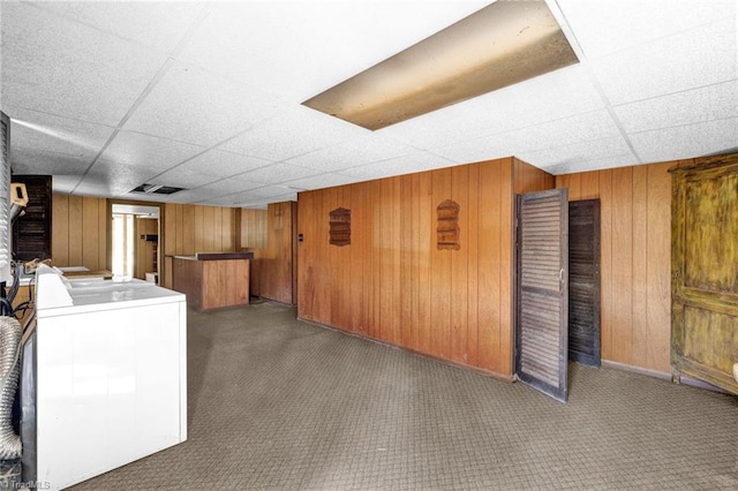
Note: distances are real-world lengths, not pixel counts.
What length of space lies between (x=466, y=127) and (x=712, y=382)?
10.2 feet

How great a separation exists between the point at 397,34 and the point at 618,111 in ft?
5.18

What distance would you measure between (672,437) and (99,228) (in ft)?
27.6

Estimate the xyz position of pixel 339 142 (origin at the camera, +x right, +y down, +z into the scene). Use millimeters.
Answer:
(-241, -846, 2670)

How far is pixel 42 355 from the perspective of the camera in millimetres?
1668

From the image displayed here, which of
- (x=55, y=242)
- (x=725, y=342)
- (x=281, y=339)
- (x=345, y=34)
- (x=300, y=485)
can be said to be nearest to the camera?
(x=345, y=34)

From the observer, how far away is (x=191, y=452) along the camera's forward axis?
2.04 m

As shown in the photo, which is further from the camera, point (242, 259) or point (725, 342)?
point (242, 259)

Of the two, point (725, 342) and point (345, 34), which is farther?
point (725, 342)

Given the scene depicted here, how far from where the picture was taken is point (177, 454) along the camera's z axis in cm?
201

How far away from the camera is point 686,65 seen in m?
1.46

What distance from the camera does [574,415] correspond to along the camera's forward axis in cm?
251

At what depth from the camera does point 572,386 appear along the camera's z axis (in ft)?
10.0

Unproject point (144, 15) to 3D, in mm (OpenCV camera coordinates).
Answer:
(-801, -821, 1163)

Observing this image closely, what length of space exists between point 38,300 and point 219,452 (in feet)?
4.36

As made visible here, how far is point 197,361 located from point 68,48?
3104mm

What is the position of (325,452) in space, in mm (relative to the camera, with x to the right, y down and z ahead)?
(-272, 1301, 2047)

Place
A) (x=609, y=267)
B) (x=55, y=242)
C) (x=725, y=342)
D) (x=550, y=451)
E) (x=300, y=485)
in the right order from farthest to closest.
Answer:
(x=55, y=242) > (x=609, y=267) > (x=725, y=342) > (x=550, y=451) > (x=300, y=485)

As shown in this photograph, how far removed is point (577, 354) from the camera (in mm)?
3703

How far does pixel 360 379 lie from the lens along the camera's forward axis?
3.16 m

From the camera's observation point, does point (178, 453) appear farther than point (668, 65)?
Yes

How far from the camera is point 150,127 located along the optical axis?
2311 millimetres

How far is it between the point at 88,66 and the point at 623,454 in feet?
12.0
